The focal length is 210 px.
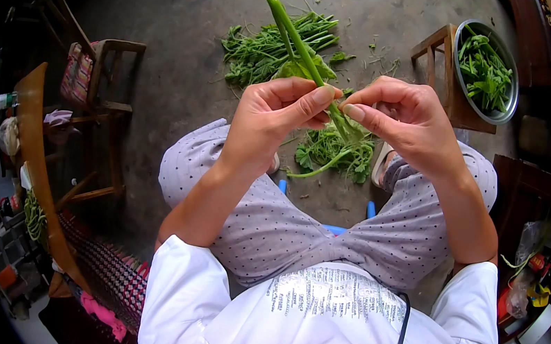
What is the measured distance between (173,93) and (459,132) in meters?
1.134

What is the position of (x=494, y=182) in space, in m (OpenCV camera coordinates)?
(0.339, 0.024, 0.199)

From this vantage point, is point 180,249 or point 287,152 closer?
point 180,249

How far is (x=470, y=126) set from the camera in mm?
359

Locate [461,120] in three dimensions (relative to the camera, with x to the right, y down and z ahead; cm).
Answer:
(44.7, -12.0, 36.0)

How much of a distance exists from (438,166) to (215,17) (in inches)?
33.87

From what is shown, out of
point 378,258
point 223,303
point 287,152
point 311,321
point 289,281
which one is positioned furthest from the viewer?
point 287,152

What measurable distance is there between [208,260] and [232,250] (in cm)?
9.2

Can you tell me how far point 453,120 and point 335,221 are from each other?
0.566 meters

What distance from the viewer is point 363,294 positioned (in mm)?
234

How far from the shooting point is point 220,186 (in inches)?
8.07

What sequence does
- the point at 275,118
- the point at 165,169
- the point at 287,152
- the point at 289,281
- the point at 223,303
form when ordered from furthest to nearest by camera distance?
1. the point at 287,152
2. the point at 165,169
3. the point at 289,281
4. the point at 223,303
5. the point at 275,118

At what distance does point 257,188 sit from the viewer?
433 millimetres

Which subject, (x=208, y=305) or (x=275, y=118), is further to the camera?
(x=208, y=305)

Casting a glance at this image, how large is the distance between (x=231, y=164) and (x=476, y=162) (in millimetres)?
352

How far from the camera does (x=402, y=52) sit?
1.907 feet

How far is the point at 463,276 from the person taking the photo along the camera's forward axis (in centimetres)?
19.1

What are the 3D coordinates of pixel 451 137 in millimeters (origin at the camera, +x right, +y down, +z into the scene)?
(146, -27, 132)

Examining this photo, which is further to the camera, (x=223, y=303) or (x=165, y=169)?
(x=165, y=169)

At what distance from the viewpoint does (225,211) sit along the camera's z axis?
266 millimetres

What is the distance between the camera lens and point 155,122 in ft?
2.665

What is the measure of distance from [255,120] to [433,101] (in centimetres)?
15.3

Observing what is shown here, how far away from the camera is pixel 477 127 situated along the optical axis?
0.355 metres
